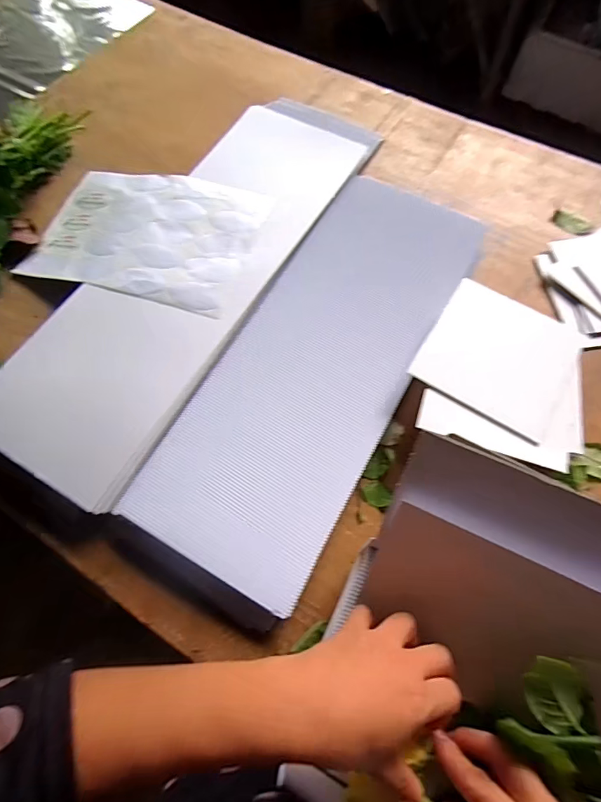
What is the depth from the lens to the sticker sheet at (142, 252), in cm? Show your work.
Edges: (13, 271), (272, 201)
Physical size parallel to the image plane ≈ 38.6 cm
Size in the image = √((272 - 13)² + (271 - 201)²) = 268 px
Focal length ≈ 420 px
Distance from the camera = focal length · physical size / size in the image = 420 · 38.6 / 268 = 60.5 cm
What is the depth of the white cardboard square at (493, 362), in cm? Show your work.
Edges: (433, 327), (564, 397)
Physical size parallel to the image plane ≈ 17.3 cm
Size in the image = √((564 - 433)² + (397 - 327)²) = 149 px
Distance from the camera = focal length · physical size / size in the image = 420 · 17.3 / 149 = 48.8 cm
